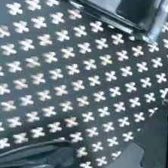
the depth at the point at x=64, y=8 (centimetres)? I'd estimate 16.3cm.
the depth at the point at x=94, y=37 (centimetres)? I'd estimate 16.5cm.
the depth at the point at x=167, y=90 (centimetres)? I'd estimate 17.0cm.
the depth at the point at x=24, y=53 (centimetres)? I'd estimate 16.8cm.
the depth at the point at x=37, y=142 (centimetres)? I'd estimate 17.6cm.
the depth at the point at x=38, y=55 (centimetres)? I'd estimate 16.8cm.
